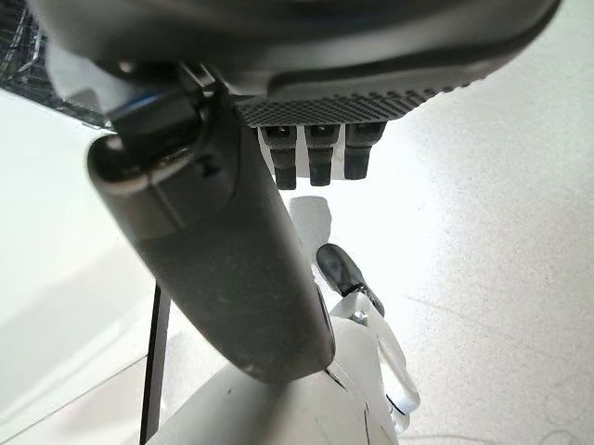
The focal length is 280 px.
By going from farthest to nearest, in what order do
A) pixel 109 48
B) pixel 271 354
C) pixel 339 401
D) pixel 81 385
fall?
1. pixel 81 385
2. pixel 339 401
3. pixel 271 354
4. pixel 109 48

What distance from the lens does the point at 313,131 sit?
0.121 metres

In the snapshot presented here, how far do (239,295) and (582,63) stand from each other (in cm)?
87.5

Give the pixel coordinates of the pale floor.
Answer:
(483, 185)

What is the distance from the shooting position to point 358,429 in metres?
0.128

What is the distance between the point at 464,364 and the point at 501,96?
0.588 m

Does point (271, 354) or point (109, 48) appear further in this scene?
point (271, 354)

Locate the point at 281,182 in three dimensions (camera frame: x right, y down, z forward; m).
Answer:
(-0.008, -0.028, 0.159)

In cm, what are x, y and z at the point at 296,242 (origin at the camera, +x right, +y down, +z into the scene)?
(0.0, 0.3, 7.5)

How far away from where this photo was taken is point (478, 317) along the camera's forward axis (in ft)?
2.016

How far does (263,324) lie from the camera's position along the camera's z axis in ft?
0.244

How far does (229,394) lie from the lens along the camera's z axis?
0.105 m

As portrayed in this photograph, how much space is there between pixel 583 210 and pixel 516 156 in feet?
0.571

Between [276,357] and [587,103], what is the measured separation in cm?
83.9

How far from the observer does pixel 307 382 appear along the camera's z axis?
0.398 ft

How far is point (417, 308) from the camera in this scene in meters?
0.637

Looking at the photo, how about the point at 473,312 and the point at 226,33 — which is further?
the point at 473,312

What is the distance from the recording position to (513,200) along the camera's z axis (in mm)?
598
